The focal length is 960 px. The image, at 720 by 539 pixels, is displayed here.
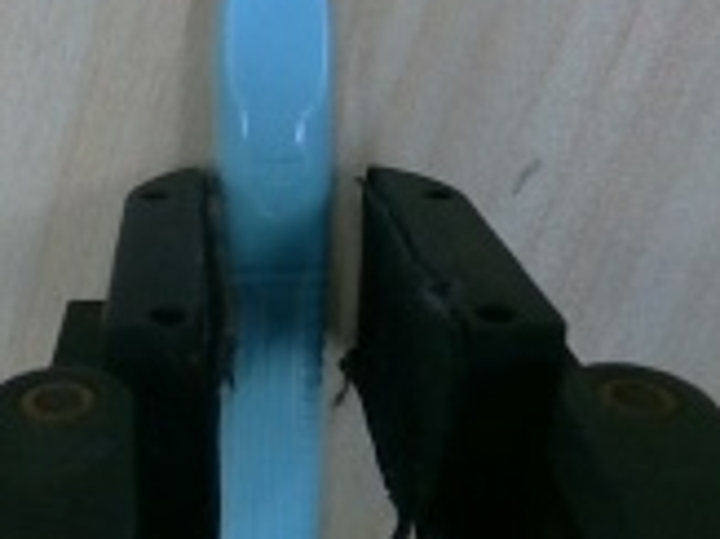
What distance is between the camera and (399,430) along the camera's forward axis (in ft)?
0.277

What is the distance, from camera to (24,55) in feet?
0.317

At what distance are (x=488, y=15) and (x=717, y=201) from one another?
35 mm

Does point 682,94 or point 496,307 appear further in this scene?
point 682,94

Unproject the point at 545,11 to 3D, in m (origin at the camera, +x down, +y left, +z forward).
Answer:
(-0.028, -0.020, 0.107)

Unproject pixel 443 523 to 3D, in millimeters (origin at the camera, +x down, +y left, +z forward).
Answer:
(19, -6, 77)

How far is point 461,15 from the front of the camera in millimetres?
105

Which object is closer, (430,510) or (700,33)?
(430,510)

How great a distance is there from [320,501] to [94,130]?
0.046 m

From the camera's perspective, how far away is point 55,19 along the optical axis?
0.096 meters

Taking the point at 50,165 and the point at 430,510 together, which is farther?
the point at 50,165

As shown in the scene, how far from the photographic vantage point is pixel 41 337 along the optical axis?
4.19 inches

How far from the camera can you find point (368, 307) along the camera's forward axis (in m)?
0.091

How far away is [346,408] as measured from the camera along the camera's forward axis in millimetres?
101

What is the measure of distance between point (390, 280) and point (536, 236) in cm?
3.5

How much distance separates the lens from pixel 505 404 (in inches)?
2.89

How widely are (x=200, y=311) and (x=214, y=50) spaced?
0.132 feet

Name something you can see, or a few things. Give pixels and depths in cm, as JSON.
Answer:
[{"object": "blue toothbrush", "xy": [280, 50], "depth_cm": 10.0}]
